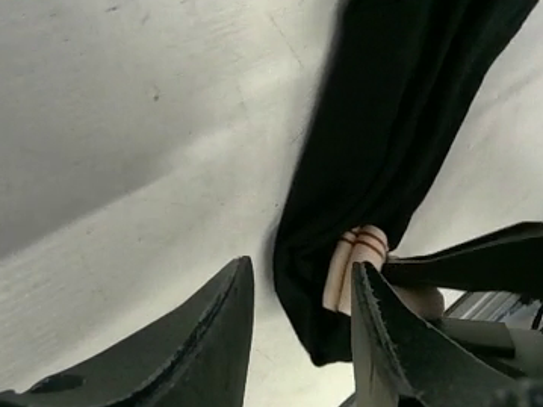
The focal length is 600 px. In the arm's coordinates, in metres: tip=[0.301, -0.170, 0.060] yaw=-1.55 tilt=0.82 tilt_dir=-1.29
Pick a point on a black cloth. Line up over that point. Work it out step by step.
Black cloth: at (430, 20)
Where the gripper would land: (189, 183)
Offset right in the picture ≈ 0.089 m
Offset up in the picture ≈ 0.029 m
Picture right, in the arm's axes = (cos(yaw), sin(yaw)) = (cos(-1.55), sin(-1.55)) = (0.021, -1.000)
Picture up, in the arm's axes = (-sin(yaw), cos(yaw)) = (1.000, 0.021)
Move = offset right × picture right + offset up × picture up = 0.089 × (0.021, -1.000) + 0.029 × (1.000, 0.021) = (0.031, -0.088) m
Goal = tip + move = (0.301, -0.170) + (0.031, -0.088) = (0.332, -0.258) m
Length of the move = √(0.031² + (-0.088)²) = 0.093 m
Lined up before moving (within 0.02 m)? 0.093 ≥ 0.02, so no
